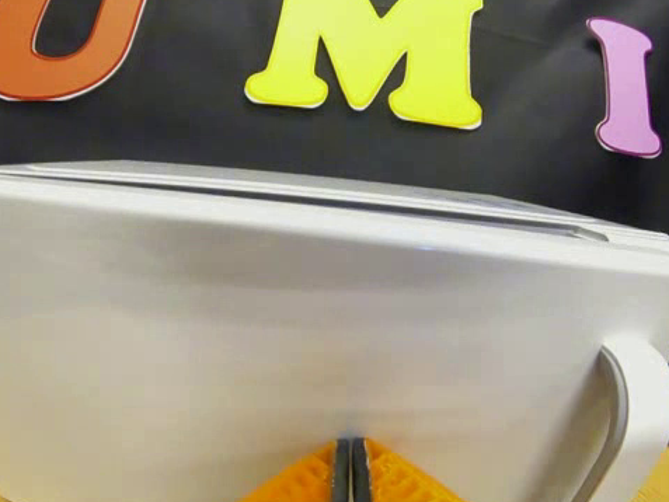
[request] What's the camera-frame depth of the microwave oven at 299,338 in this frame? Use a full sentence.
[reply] The distance between the camera and the microwave oven at 299,338 comes out to 5 in.
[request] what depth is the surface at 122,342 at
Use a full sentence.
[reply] The surface at 122,342 appears at a camera distance of 5 in.
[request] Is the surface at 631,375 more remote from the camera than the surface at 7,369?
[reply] no
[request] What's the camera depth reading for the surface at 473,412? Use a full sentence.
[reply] The surface at 473,412 has a depth from the camera of 5 in.
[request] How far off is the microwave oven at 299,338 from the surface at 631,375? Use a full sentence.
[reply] Going straight from the surface at 631,375 to the microwave oven at 299,338 covers 4 in.
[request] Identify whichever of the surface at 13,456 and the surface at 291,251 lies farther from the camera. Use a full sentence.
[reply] As for the surface at 13,456 and the surface at 291,251, the farther away is the surface at 13,456.
